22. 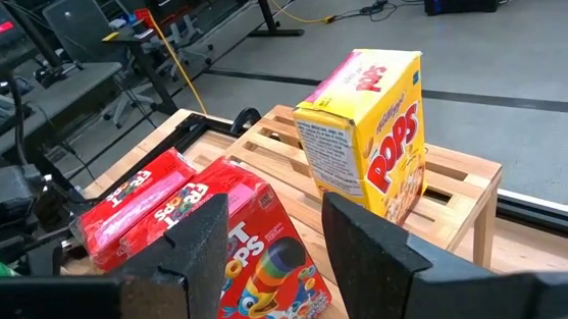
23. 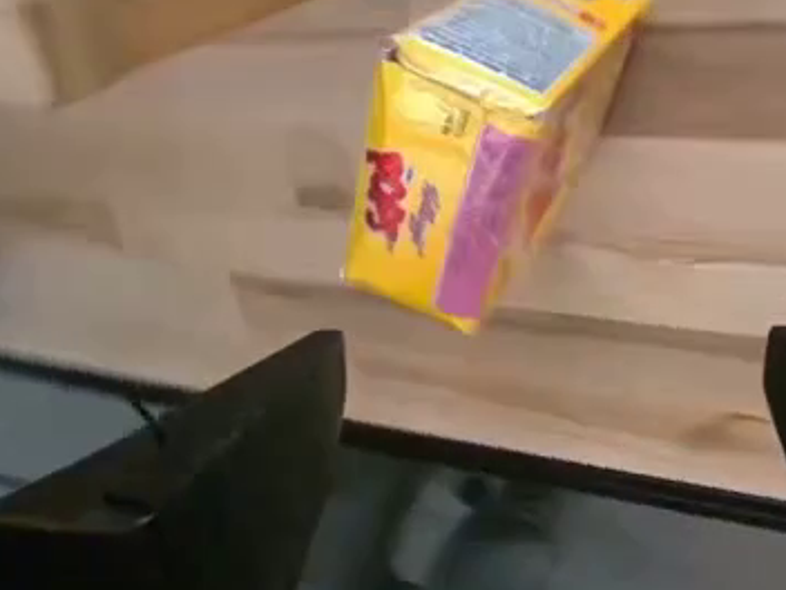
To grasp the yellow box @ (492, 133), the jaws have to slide left.
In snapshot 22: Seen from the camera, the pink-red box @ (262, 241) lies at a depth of 6.5 inches.
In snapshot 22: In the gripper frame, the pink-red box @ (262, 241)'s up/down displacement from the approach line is 1.8 inches down.
